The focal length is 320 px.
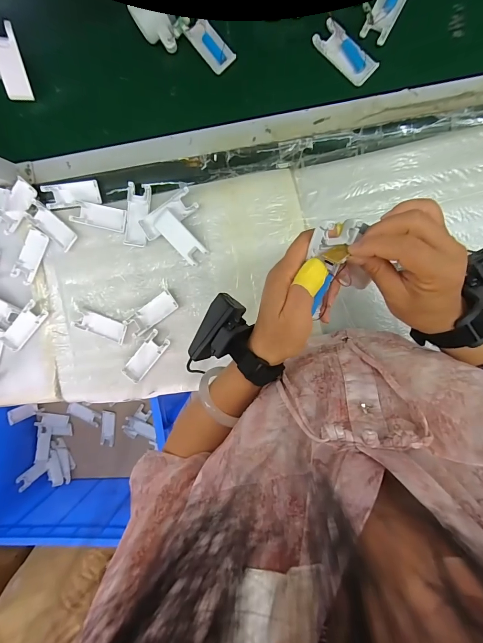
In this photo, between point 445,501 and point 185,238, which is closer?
point 445,501

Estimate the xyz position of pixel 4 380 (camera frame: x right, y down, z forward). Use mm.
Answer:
(-466, 116, 620)

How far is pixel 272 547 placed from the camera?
7.42 inches

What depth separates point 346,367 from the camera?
0.984ft

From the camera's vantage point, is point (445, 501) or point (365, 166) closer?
point (445, 501)

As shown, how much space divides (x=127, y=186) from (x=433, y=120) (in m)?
0.50

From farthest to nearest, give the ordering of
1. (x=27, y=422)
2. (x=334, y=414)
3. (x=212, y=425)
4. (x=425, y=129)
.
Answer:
(x=27, y=422) → (x=425, y=129) → (x=212, y=425) → (x=334, y=414)

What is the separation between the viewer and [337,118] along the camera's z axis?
499mm

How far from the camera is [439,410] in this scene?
0.24 metres

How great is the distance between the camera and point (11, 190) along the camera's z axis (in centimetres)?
56.7

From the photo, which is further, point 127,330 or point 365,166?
point 127,330

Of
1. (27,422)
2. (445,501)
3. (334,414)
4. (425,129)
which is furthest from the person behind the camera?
(27,422)

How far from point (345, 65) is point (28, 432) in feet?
3.71

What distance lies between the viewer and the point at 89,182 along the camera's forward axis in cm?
54.9

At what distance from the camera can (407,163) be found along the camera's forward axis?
1.613ft

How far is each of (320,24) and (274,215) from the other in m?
0.29

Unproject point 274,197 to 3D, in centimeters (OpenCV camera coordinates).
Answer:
(5.3, -20.1, 51.1)

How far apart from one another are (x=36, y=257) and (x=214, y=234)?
1.123 feet

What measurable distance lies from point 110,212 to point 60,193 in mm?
104

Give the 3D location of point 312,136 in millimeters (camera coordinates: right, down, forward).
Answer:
(114, -301, 511)

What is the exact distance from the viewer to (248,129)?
1.704ft

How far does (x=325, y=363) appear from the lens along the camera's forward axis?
30.6 centimetres

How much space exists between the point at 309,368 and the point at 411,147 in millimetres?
417
